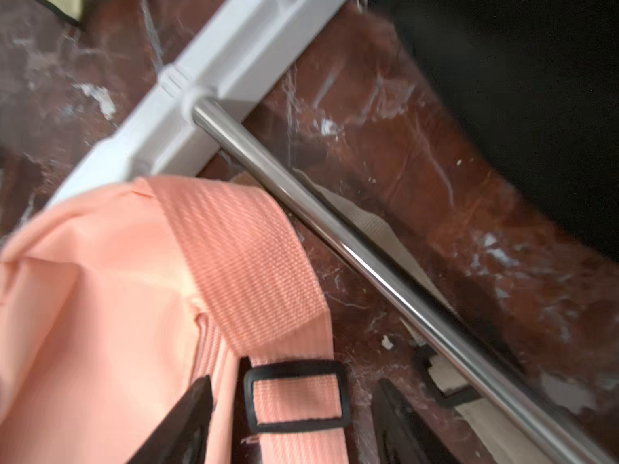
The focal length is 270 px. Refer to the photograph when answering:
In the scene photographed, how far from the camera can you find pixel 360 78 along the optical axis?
0.177 m

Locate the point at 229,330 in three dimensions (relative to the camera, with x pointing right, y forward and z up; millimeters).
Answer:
(-26, 87, -30)

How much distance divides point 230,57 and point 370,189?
0.106 meters

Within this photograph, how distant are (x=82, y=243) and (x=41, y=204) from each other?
0.154 m

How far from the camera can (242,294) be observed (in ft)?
0.286

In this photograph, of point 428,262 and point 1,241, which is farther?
point 1,241

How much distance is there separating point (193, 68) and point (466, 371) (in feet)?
0.611

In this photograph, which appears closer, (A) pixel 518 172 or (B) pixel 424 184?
(A) pixel 518 172

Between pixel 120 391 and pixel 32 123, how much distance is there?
9.24 inches

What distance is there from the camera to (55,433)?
12.3 centimetres

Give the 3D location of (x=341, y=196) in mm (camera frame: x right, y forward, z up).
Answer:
(18, 164, 20)

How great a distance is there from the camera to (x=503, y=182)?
6.03 inches

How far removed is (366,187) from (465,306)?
0.078 m

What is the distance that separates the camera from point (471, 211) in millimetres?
153

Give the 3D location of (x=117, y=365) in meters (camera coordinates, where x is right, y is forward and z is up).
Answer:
(-0.097, 0.130, -0.063)

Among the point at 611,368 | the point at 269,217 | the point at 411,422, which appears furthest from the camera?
the point at 611,368

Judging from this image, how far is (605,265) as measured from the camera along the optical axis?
14.0cm

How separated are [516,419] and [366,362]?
62 mm

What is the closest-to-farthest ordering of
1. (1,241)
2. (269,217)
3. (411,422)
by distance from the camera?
(411,422) < (269,217) < (1,241)

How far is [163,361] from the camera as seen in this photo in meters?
0.130

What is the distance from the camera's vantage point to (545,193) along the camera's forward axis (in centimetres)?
13.3

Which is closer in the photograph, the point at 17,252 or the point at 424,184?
the point at 17,252

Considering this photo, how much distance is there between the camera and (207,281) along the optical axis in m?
0.083
